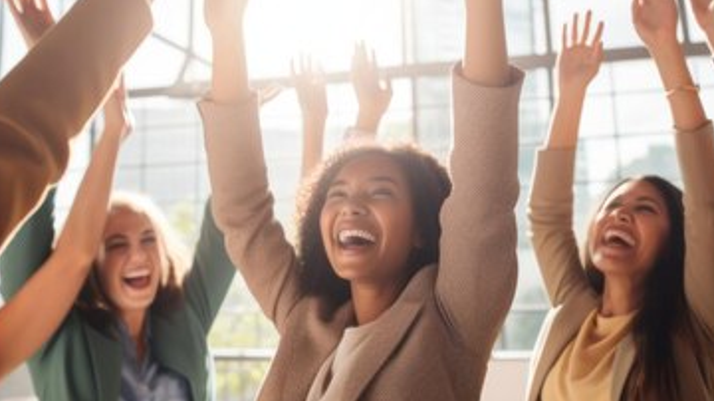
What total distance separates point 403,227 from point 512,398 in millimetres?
4823

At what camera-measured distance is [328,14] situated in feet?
20.0

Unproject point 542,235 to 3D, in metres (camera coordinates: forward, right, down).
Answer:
(2.04, 0.52, 0.10)

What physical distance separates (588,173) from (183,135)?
489cm

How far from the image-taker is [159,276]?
197cm

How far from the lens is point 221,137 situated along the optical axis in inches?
58.6

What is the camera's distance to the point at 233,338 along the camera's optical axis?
33.8 feet

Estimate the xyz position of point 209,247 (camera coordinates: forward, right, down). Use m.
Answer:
(2.07, -0.41, 0.13)

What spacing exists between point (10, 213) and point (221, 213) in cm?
94

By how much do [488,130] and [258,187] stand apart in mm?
548

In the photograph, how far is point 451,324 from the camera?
1271 millimetres

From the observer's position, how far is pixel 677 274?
1.82m

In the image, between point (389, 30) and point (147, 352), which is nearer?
point (147, 352)

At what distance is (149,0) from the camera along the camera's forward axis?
0.74m

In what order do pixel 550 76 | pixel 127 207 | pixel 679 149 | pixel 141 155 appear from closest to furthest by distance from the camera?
pixel 679 149 → pixel 127 207 → pixel 550 76 → pixel 141 155

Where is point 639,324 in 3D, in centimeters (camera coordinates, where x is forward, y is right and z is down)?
(171, 67, 29)

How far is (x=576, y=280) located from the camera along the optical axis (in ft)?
6.65

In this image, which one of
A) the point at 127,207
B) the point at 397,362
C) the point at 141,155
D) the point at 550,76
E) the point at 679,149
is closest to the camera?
the point at 397,362

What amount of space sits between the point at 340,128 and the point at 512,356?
115 inches

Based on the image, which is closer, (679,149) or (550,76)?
(679,149)

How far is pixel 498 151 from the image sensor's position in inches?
46.6

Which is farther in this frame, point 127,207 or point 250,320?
point 250,320

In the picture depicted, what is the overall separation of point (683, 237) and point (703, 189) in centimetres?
33
